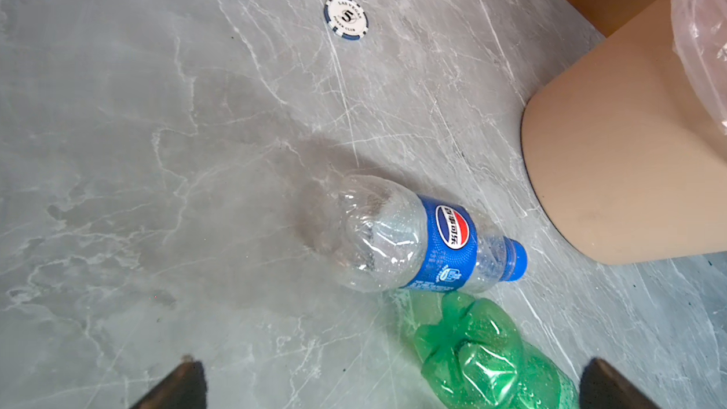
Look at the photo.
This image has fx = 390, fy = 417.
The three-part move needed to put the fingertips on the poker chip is 3.6cm to the left, 4.1cm up and 28.3cm forward.
